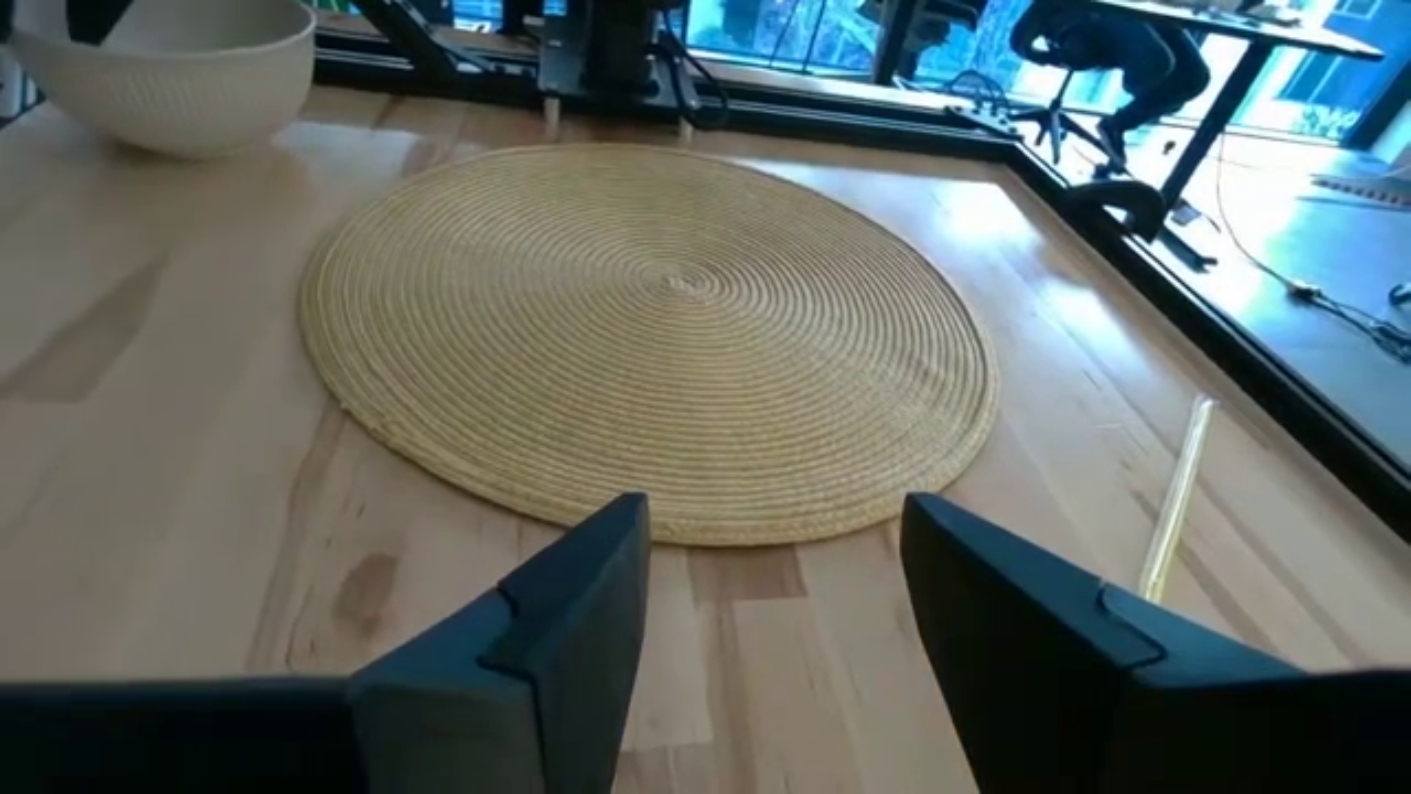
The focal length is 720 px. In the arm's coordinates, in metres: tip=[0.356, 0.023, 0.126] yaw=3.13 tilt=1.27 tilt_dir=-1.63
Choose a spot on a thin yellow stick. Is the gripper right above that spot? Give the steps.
Thin yellow stick: at (1182, 484)
Where the gripper would land: below the image
Error right in the image: about 0.231 m
Error up in the image: about 0.171 m
Image right, in the arm's axes = (cos(yaw), sin(yaw)) = (cos(3.13), sin(3.13)) = (-1.000, 0.012)
Image up, in the arm's axes = (-sin(yaw), cos(yaw)) = (-0.012, -1.000)
Move = error right * image right + error up * image up = 0.231 * (-1.000, 0.012) + 0.171 * (-0.012, -1.000) = (-0.233, -0.168) m
New position = tip + move = (0.356, 0.023) + (-0.233, -0.168) = (0.123, -0.145) m
Length of the move = sqrt((-0.233)^2 + (-0.168)^2) = 0.287 m
Lined up (within 0.02 m)? 0.287 >= 0.02, so no
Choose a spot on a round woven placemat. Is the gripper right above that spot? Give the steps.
Round woven placemat: at (609, 318)
Where the gripper would land: below the image
Error right in the image: about -0.050 m
Error up in the image: about 0.227 m
Image right, in the arm's axes = (cos(yaw), sin(yaw)) = (cos(3.13), sin(3.13)) = (-1.000, 0.012)
Image up, in the arm's axes = (-sin(yaw), cos(yaw)) = (-0.012, -1.000)
Move = error right * image right + error up * image up = -0.050 * (-1.000, 0.012) + 0.227 * (-0.012, -1.000) = (0.047, -0.228) m
New position = tip + move = (0.356, 0.023) + (0.047, -0.228) = (0.403, -0.205) m
Length of the move = sqrt(0.047^2 + (-0.228)^2) = 0.233 m
Lined up (within 0.02 m)? 0.233 >= 0.02, so no
